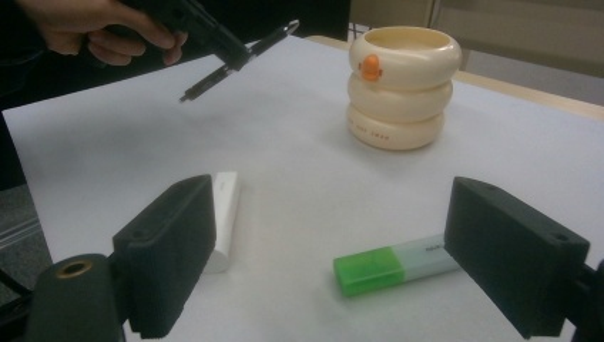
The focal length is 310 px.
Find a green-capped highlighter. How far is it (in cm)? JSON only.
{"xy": [395, 264], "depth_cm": 19.6}
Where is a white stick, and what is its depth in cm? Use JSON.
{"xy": [225, 207], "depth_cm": 23.8}
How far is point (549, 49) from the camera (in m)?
1.38
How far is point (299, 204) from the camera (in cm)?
26.4
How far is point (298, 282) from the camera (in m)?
0.21
